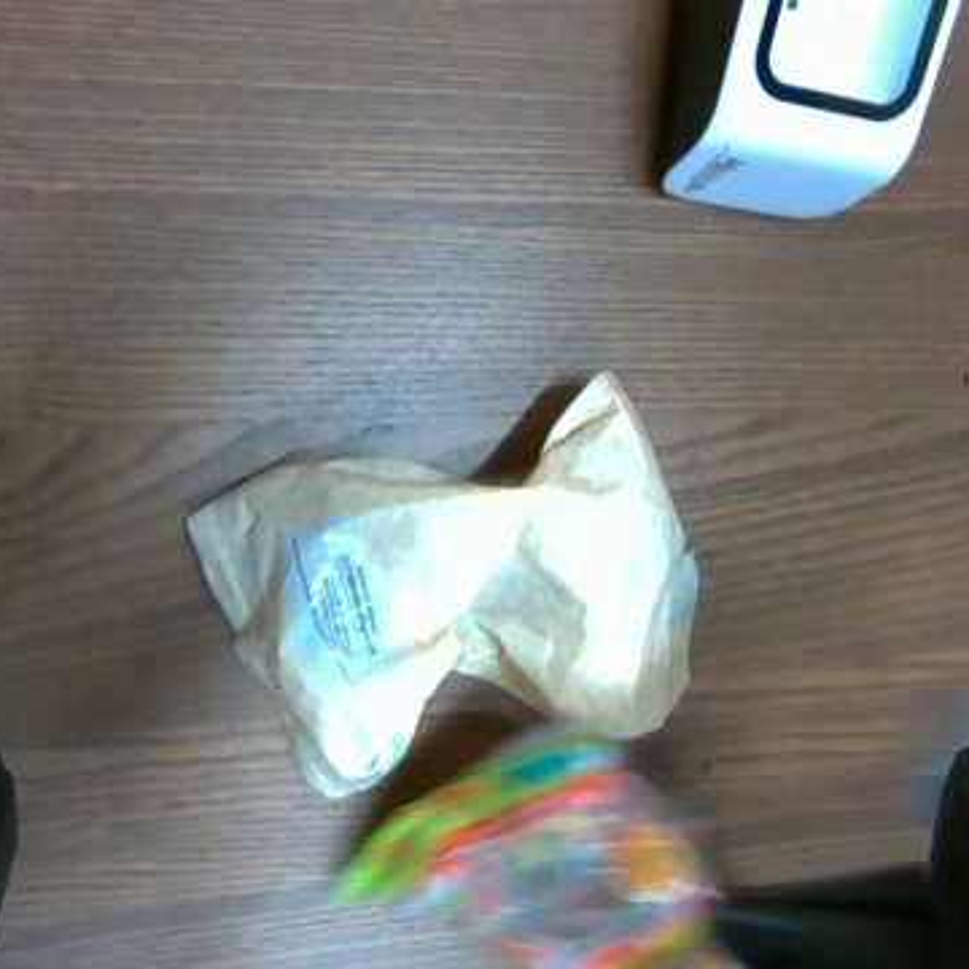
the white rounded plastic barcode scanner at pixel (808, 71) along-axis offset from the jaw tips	293 millimetres.
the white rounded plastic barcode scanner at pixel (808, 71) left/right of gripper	Right.
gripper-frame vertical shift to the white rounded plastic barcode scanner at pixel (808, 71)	Up: 69 millimetres.
